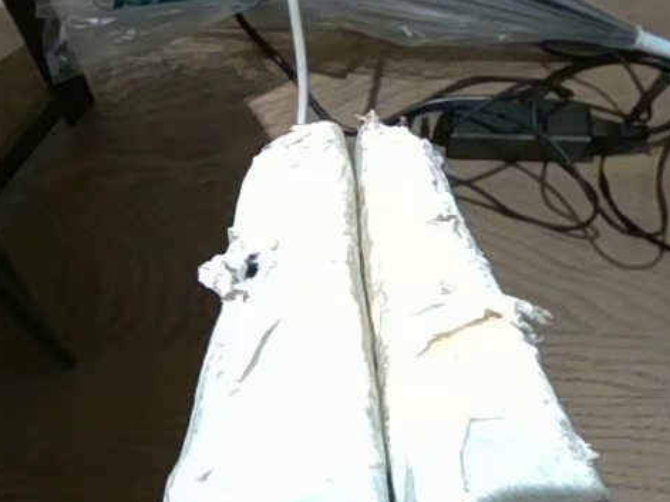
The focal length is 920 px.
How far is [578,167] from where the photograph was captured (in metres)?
0.770

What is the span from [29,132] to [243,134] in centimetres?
17.9

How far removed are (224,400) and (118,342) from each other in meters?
0.656

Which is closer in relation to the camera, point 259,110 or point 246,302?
point 246,302

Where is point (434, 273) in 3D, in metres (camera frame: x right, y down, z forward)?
(0.010, 0.002, 0.095)

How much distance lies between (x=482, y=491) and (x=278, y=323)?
0.025 metres

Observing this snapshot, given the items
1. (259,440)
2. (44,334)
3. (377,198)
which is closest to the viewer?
(259,440)

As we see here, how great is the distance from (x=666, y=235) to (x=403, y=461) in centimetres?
71.8

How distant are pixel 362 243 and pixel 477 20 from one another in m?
0.672

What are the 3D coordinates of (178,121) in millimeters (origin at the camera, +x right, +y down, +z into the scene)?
(-138, -112, 785)

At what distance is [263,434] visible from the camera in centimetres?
7.8

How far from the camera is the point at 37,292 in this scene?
0.729m

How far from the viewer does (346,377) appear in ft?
0.273

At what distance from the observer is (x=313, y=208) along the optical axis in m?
0.102

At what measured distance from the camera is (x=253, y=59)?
0.806m

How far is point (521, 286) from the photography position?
0.741 m

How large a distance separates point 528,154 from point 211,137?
0.877ft

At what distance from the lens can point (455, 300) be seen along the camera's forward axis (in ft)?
0.300

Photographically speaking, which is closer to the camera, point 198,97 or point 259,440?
point 259,440

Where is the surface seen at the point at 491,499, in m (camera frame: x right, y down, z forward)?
(0.012, 0.020, 0.074)

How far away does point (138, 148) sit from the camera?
2.543 feet

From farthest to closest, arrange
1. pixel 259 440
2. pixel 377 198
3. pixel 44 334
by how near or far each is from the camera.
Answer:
pixel 44 334 > pixel 377 198 > pixel 259 440

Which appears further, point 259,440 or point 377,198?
point 377,198
